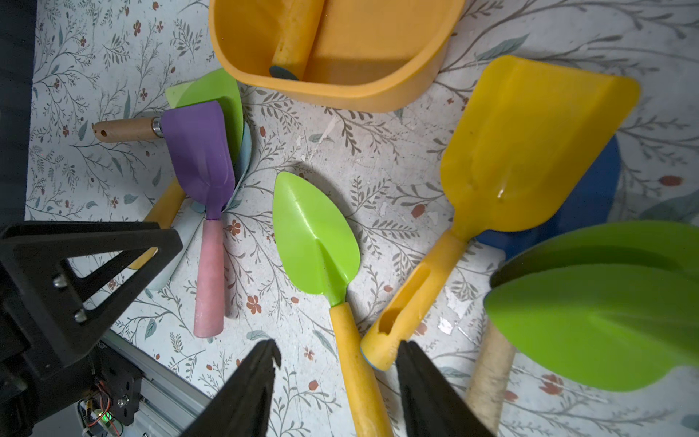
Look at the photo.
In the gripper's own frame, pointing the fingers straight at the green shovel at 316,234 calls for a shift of 2.1 centimetres to the left and 2.2 centimetres down.
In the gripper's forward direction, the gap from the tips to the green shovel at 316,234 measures 12.0 centimetres.
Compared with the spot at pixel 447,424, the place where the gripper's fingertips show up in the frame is higher.
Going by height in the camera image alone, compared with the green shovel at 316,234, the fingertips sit lower.
